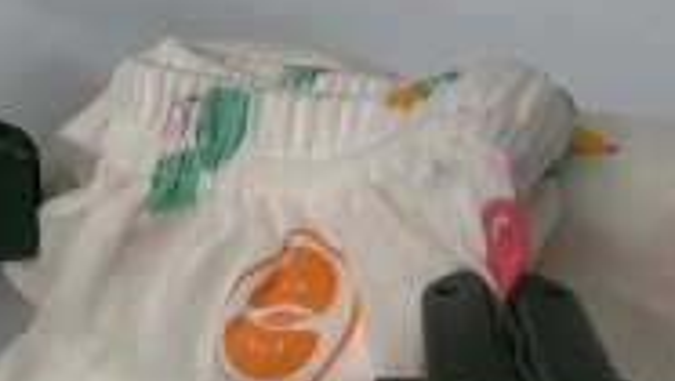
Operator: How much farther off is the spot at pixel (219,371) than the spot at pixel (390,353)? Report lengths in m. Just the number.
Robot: 0.024
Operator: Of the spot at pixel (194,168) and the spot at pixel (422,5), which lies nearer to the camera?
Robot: spot at pixel (194,168)
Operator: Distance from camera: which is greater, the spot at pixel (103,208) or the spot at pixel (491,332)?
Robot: spot at pixel (103,208)
